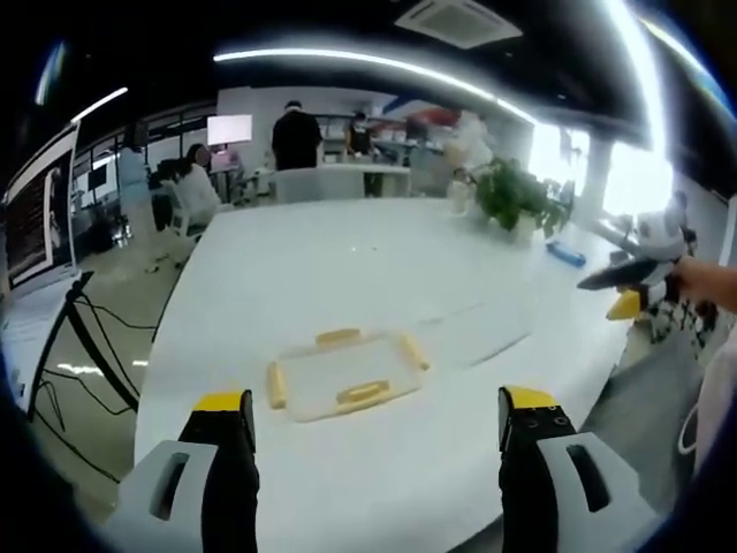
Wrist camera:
The white table at pixel (346, 277) has a depth from the camera of 0.503 m.
The potted plant at pixel (515, 204) has a depth from the camera of 0.725 m.
The surface at (401, 85) has a depth from the camera of 3.782 m.
The surface at (234, 326) has a depth from the camera of 0.342 m.
The surface at (263, 229) has a depth from the camera of 0.728 m.
The surface at (458, 324) has a depth from the camera of 0.392 m.
In camera coordinates, the surface at (256, 120) has a depth of 3.453 m.
Looking at the surface at (252, 298) and the surface at (532, 427), what sits nearer the lens is the surface at (532, 427).
